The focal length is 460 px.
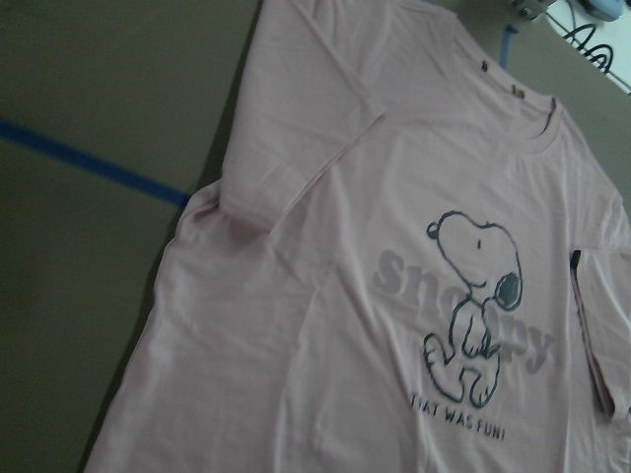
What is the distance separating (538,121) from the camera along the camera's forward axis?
19.73 inches

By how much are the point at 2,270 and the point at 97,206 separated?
57mm

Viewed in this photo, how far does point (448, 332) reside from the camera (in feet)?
1.224

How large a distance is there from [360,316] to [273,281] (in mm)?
73

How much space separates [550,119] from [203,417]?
0.473 metres

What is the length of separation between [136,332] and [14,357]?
0.192ft

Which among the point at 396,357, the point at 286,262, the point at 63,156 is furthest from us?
the point at 396,357

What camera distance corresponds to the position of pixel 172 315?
0.268 metres

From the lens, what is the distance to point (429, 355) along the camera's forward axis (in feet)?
1.179

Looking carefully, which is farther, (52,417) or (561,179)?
(561,179)

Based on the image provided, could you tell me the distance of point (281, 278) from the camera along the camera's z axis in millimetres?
309

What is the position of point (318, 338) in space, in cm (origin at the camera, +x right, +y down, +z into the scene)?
(0.2, 6.8, 31.4)

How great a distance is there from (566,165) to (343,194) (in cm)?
30.9

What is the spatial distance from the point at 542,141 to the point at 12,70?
48.0 cm

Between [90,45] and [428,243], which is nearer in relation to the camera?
[90,45]

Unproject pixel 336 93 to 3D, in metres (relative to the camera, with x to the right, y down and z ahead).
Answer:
(0.016, -0.116, 0.363)

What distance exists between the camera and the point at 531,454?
0.392m

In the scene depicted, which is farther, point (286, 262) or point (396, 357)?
point (396, 357)

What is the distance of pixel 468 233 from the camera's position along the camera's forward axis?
410 mm

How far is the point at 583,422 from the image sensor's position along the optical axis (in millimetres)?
436

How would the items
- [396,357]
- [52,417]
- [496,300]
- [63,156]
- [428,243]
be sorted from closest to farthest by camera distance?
[52,417], [63,156], [396,357], [428,243], [496,300]

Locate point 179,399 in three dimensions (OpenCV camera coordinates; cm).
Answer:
(-7.8, 9.2, 26.2)

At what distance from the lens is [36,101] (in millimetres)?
256
